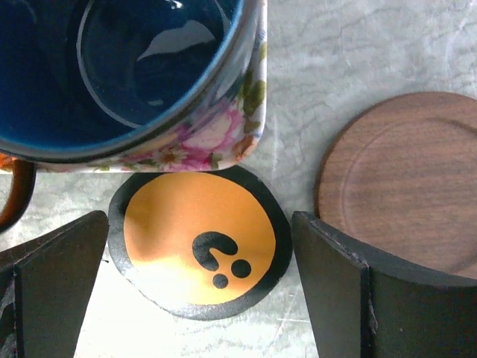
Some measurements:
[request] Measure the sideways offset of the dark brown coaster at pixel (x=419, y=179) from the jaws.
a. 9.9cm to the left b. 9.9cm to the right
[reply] b
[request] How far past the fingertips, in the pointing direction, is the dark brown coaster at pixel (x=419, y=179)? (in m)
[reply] 0.010m
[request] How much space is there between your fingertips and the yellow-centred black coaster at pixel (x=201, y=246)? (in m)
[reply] 0.019m
